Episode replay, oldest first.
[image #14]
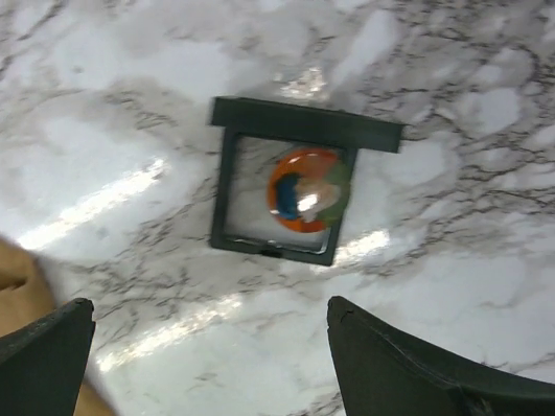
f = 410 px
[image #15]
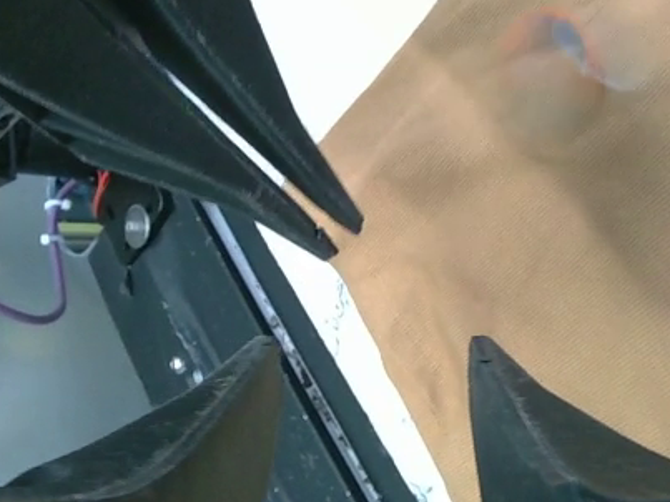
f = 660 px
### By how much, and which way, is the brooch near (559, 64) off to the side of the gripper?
Laterally, the brooch near (559, 64) lies away from the gripper tips by 2.8 inches right.

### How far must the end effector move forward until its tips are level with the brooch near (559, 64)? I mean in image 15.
Ignoring sideways offset, the brooch near (559, 64) is ahead of the fingertips along the gripper's axis by 5.7 inches.

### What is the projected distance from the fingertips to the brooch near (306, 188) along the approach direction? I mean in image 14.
The axial distance from the jaws to the brooch near (306, 188) is 3.1 inches.

